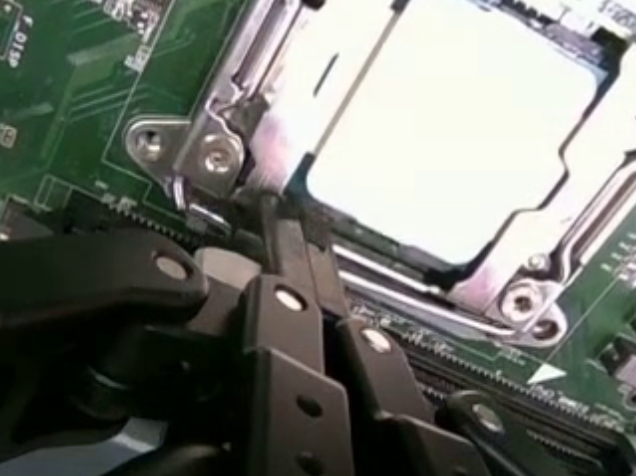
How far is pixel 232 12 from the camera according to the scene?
0.14m

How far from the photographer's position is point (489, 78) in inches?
5.67

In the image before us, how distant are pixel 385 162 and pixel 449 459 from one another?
0.218 feet

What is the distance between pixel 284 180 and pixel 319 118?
0.01 m

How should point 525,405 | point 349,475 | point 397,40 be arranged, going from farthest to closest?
point 525,405 → point 397,40 → point 349,475

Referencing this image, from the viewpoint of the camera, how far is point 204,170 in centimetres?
14.7

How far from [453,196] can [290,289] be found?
4.9 cm

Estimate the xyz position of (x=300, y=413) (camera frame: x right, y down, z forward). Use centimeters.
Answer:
(-0.2, 2.0, 8.8)

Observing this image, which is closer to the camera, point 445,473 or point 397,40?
point 445,473

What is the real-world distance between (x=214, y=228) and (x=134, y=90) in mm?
31

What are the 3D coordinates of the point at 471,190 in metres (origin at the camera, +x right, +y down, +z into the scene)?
(0.028, -0.009, 0.154)

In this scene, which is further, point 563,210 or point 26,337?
point 563,210

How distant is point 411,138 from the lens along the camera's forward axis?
0.15 metres

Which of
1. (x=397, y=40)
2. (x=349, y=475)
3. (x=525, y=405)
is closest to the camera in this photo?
(x=349, y=475)

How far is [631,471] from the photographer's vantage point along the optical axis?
0.599 feet

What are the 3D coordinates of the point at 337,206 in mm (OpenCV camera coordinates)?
(3, -6, 152)

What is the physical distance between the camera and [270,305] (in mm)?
110

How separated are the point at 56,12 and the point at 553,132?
9.2 cm

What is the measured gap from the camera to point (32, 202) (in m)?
0.15

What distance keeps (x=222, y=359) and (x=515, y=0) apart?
8.2 cm

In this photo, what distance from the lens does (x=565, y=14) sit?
146 millimetres

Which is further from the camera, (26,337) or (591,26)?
(591,26)

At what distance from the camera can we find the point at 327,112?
14.4 centimetres
